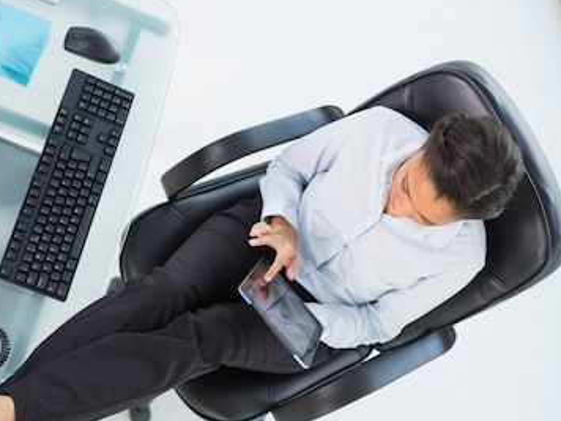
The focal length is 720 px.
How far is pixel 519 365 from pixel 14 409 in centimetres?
181

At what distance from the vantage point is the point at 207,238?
5.51 feet

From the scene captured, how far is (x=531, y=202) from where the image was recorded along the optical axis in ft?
4.68

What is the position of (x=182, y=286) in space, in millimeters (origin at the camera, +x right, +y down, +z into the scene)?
(-219, 168, 1593)

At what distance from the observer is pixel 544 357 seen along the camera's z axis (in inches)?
100

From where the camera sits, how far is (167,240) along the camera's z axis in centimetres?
173

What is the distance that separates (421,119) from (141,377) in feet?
2.65

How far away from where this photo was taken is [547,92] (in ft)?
9.76

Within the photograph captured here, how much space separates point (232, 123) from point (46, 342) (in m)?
1.27

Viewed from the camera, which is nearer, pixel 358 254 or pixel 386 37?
pixel 358 254

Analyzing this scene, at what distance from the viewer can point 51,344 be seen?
1.38 m

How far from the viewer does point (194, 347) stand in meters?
1.50

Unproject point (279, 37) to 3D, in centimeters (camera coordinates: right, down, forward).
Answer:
(-1, -63, 267)

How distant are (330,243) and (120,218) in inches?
18.9

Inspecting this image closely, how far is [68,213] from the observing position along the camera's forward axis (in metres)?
1.54

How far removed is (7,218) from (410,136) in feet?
2.88

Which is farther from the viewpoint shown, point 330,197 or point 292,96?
point 292,96

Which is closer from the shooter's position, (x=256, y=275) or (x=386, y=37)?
(x=256, y=275)

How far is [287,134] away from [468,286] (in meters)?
0.52

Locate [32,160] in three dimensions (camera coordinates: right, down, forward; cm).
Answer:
(-56, -11, 158)

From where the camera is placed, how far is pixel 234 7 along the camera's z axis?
2647 mm
